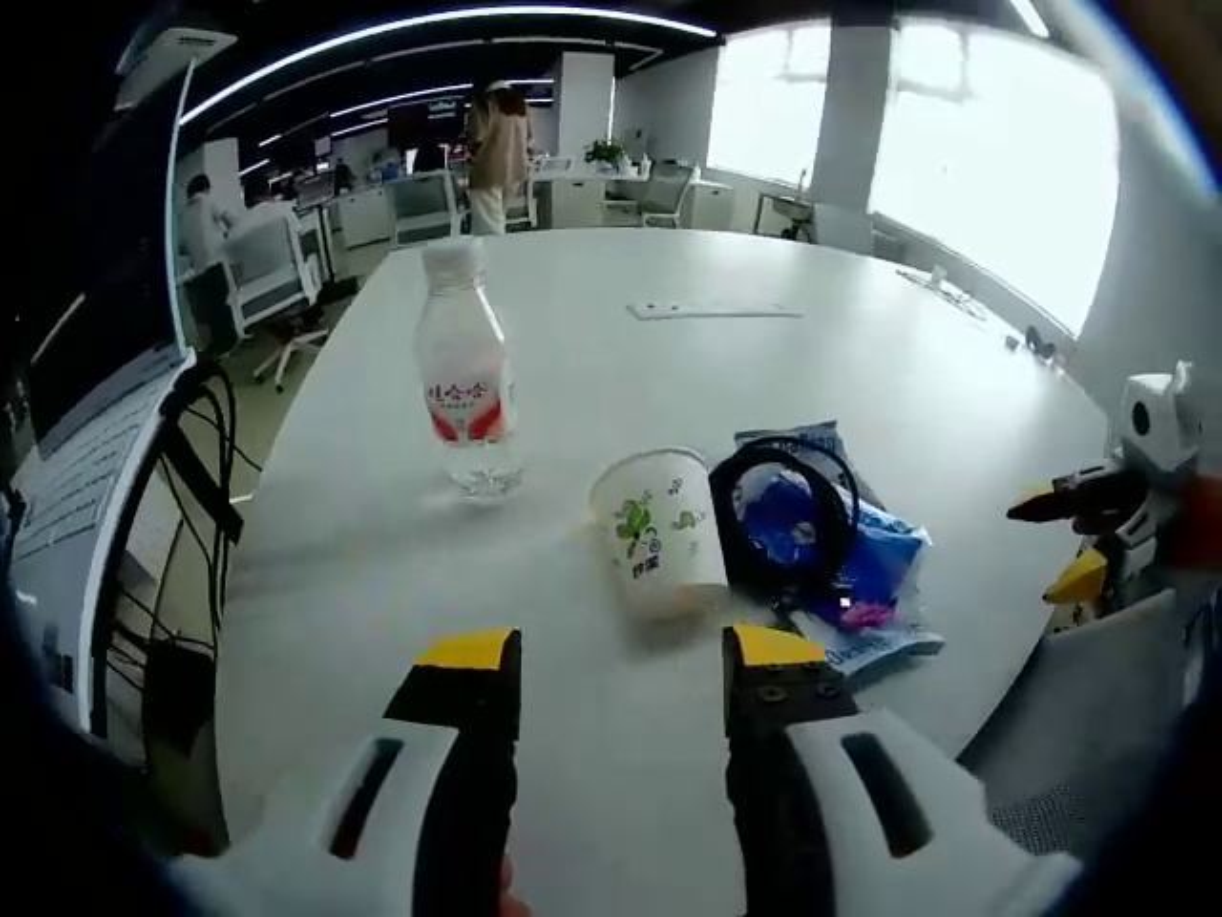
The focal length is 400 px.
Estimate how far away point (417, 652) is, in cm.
18.8
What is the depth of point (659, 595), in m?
0.189
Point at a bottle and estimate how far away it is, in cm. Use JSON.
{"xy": [461, 335], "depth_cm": 18.8}
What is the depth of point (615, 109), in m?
4.166
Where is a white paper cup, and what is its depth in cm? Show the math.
Position in the image: (652, 501)
Endpoints: (603, 543), (714, 524)
Apparent size = √((714 - 603)² + (543 - 524)²) = 113 px
Real size ≈ 6.2 cm
Distance from the camera = focal length × real size / apparent size = 400 × 6.2 / 113 = 21.9 cm
